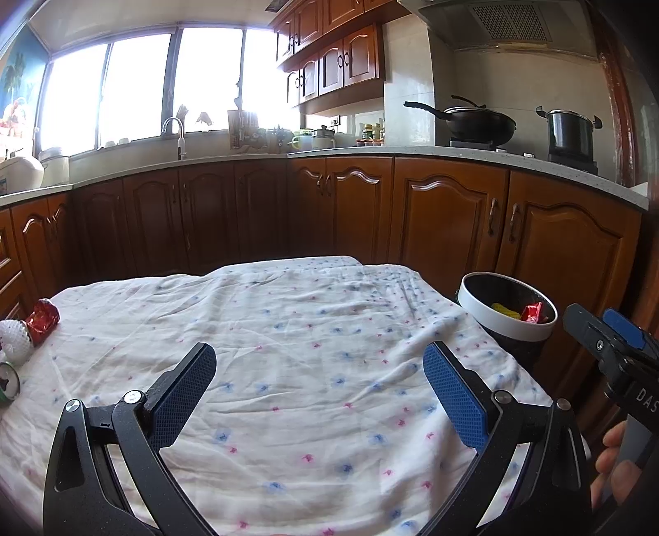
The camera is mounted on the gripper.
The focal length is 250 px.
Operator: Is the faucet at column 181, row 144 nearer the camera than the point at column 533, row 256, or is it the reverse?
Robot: point at column 533, row 256
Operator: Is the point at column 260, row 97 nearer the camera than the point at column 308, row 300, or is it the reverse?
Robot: point at column 308, row 300
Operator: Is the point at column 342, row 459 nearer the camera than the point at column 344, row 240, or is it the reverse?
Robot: point at column 342, row 459
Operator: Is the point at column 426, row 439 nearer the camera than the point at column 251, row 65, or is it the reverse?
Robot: point at column 426, row 439
